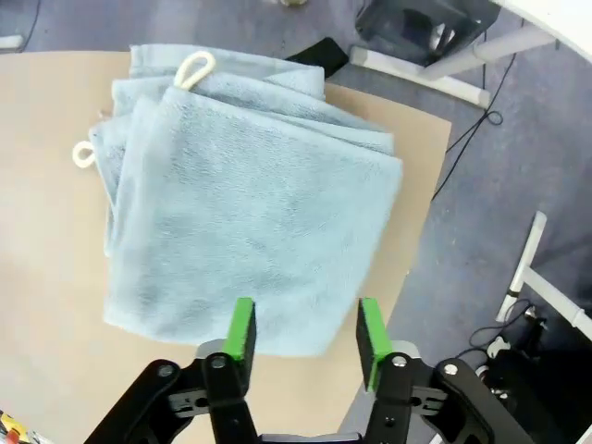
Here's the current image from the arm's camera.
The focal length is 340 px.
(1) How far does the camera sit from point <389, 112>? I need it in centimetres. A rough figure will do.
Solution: About 24 centimetres.
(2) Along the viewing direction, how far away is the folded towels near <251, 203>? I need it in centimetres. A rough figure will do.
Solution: About 22 centimetres.
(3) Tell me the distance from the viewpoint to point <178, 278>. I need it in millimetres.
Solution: About 230 millimetres.
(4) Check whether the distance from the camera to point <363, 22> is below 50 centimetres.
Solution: No.
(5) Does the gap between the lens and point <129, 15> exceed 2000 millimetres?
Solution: No.
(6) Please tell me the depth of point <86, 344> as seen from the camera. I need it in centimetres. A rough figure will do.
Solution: About 31 centimetres.
